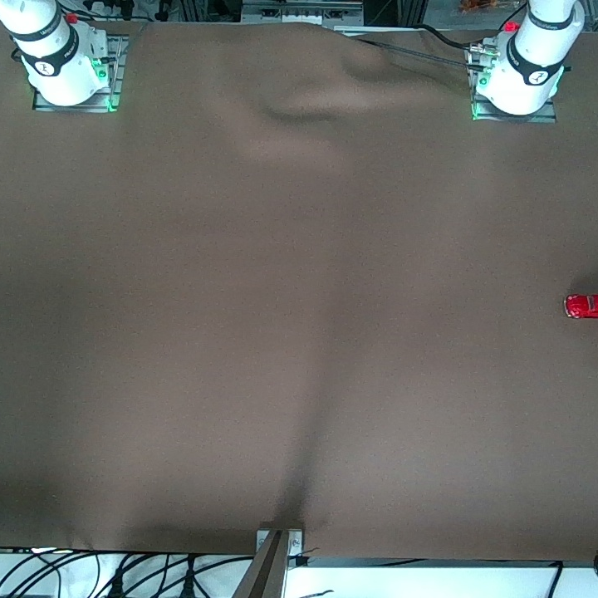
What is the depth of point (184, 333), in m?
1.083
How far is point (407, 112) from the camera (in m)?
1.241
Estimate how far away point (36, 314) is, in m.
1.096
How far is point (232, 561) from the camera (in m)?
0.949
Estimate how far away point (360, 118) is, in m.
1.237
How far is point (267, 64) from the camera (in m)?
1.282
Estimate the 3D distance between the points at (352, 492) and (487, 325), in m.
0.424
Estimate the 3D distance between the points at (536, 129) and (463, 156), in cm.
18.6
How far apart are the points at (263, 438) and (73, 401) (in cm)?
37.2
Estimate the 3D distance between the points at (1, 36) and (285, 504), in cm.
127.0
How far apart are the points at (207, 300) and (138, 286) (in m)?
0.146
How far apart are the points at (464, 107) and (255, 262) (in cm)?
61.3
